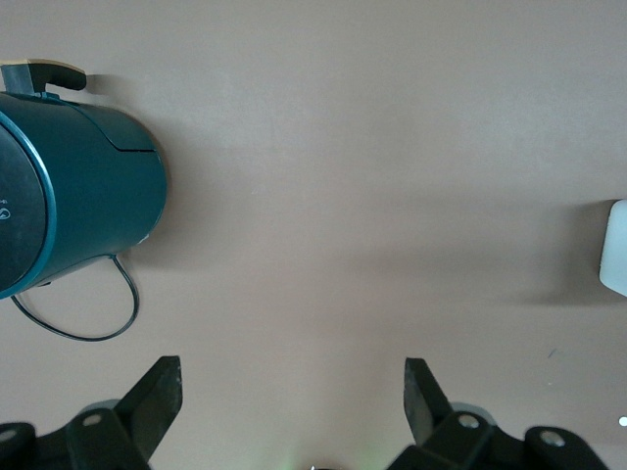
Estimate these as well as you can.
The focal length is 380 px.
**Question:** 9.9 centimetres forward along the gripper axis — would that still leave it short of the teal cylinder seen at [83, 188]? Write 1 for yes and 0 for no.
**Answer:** 1

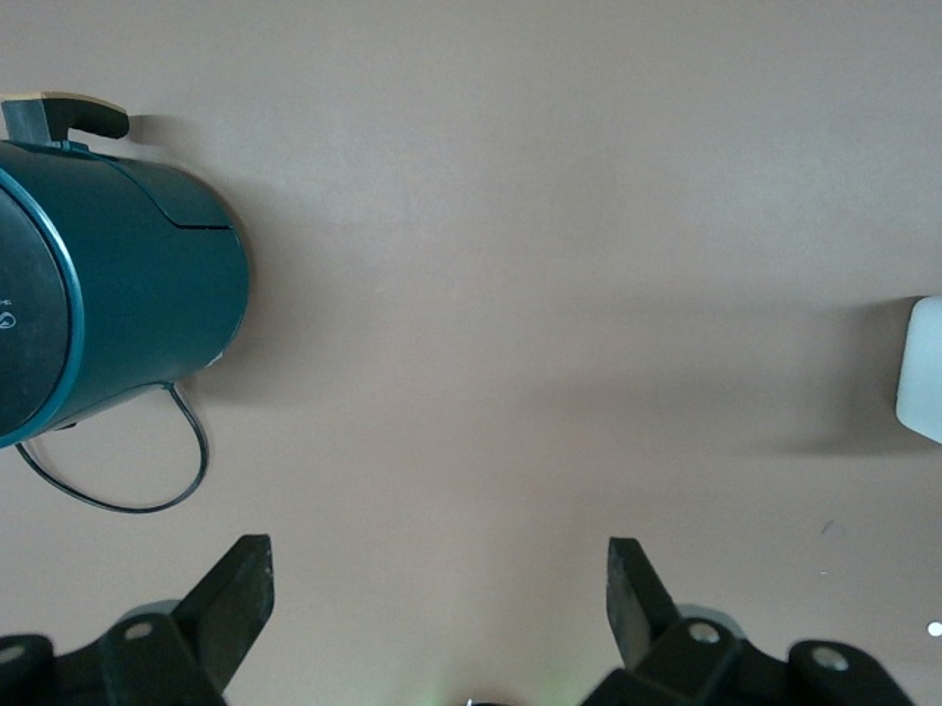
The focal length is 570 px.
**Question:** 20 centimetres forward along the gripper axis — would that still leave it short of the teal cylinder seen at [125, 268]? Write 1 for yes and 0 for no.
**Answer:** 1

